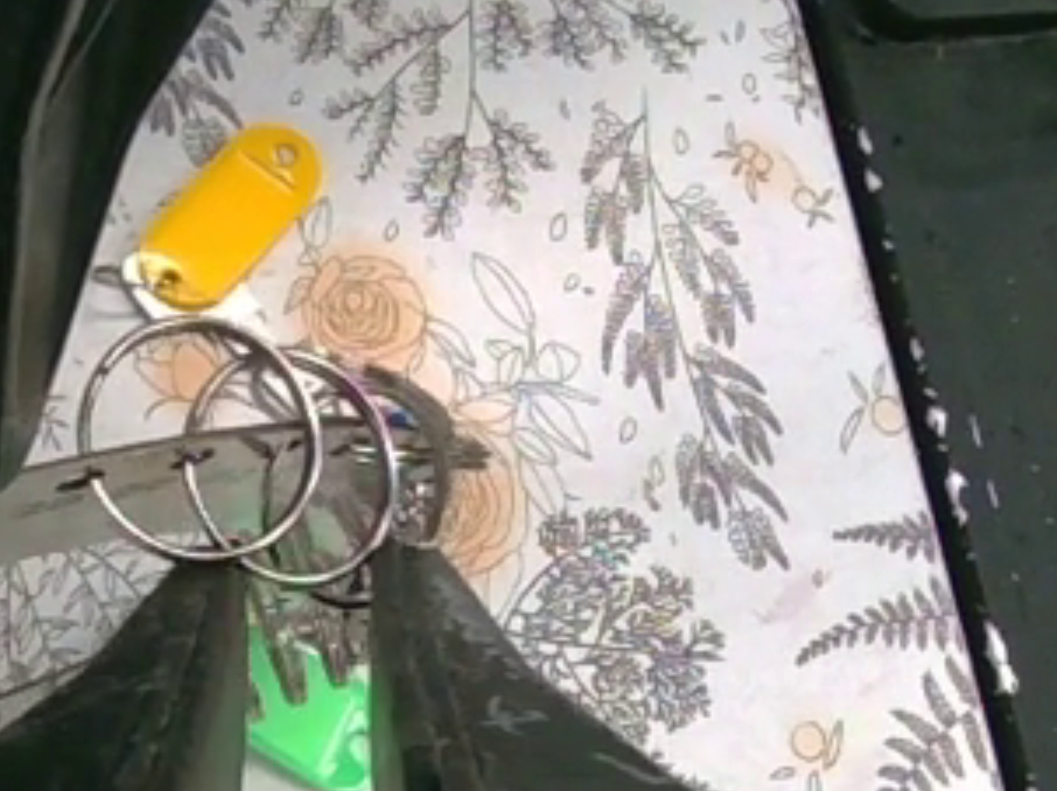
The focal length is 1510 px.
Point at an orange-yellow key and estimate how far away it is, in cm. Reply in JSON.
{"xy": [246, 197], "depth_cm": 32.0}
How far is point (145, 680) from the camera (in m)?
0.103
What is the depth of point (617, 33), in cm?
34.8
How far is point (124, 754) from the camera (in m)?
0.090
